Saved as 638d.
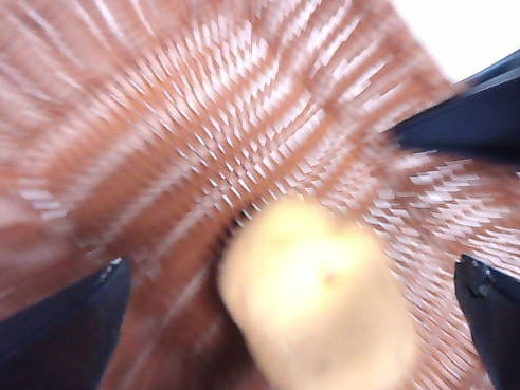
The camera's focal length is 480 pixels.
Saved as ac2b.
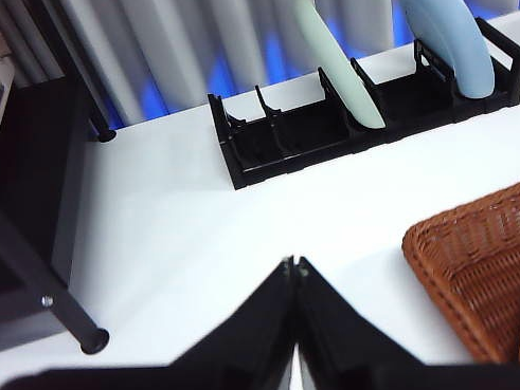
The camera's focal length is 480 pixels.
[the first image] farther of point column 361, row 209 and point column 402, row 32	Point column 361, row 209.
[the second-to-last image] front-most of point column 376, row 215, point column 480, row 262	Point column 480, row 262.
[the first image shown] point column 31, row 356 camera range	7.5 centimeters.
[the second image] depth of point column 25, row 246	41.4 centimeters.
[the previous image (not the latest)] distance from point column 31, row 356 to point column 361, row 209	18.5 centimeters.
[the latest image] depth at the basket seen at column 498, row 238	46.7 centimeters.
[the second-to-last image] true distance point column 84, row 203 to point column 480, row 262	16.4 centimeters.
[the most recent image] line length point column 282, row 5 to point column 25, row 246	50.4 centimeters.
